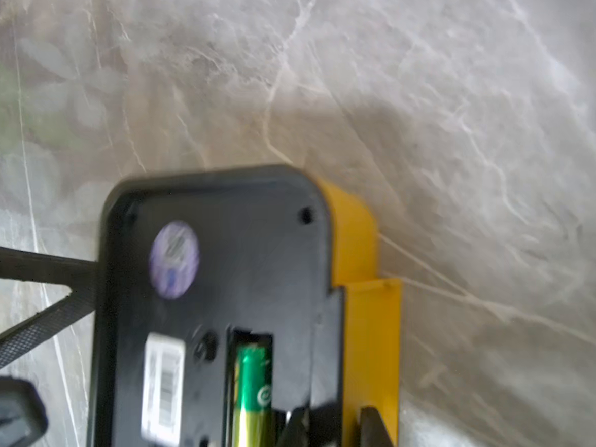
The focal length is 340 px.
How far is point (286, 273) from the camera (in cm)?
9.9
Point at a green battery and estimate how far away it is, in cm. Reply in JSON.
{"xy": [253, 426], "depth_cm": 9.9}
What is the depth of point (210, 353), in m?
0.110
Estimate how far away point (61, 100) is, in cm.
22.5
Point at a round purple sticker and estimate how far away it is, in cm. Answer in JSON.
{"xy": [172, 260], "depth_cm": 11.9}
